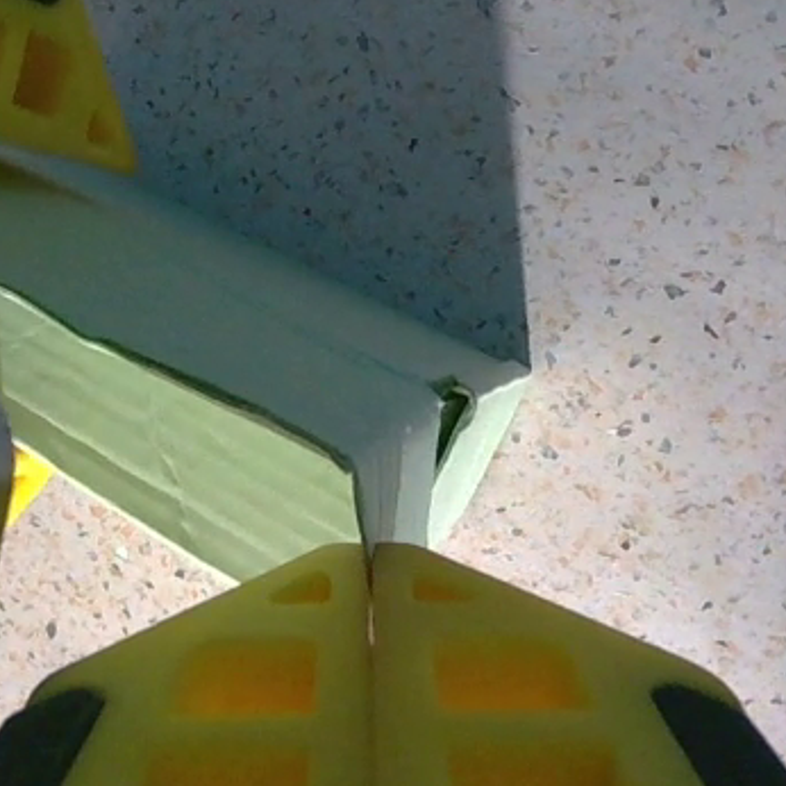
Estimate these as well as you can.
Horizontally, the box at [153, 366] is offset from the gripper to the left.
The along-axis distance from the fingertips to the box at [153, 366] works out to 2.2 cm.
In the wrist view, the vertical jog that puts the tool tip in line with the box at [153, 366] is 1.4 cm up.
